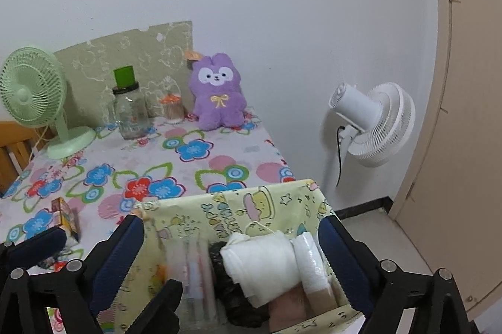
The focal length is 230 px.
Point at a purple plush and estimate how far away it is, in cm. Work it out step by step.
Location: (214, 83)
Edges: (195, 95), (240, 87)
Size in the image = sqrt((240 - 195)^2 + (95 - 87)^2) = 46 px
Physical size ≈ 11.7 cm
Distance from the camera = focal length * physical size / size in the image = 230 * 11.7 / 46 = 58.5 cm
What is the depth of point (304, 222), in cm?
24.1
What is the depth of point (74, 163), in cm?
47.7
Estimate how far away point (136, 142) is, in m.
0.544
